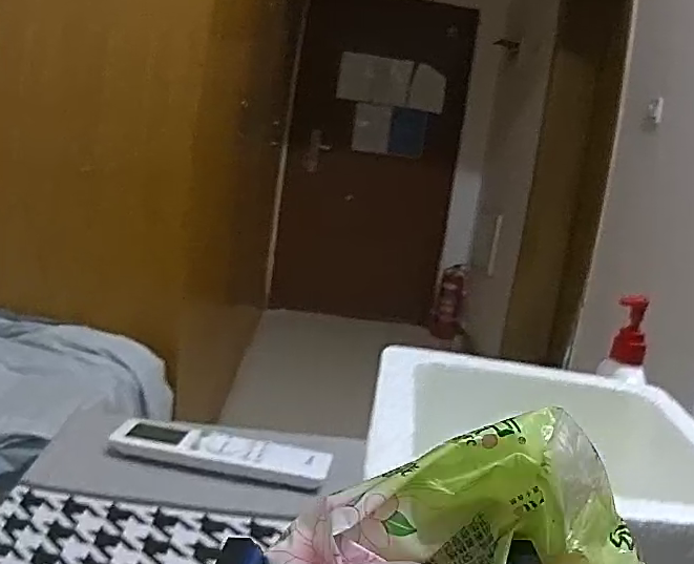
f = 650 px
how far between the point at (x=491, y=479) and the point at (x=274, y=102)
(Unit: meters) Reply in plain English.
The distance from the point at (x=491, y=479) to the point at (x=274, y=102) is 3.10 metres.
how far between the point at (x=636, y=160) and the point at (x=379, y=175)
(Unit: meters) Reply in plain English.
The distance from the point at (x=636, y=160) to the point at (x=379, y=175) is 2.17 metres.
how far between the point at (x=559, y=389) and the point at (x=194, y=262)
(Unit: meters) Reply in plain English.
The distance from the point at (x=559, y=389) to the point at (x=194, y=262) is 1.34 metres.
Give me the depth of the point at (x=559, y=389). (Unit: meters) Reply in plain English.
The distance between the camera and the point at (x=559, y=389) comes out to 0.35 metres.
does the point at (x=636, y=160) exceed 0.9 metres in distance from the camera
Yes.
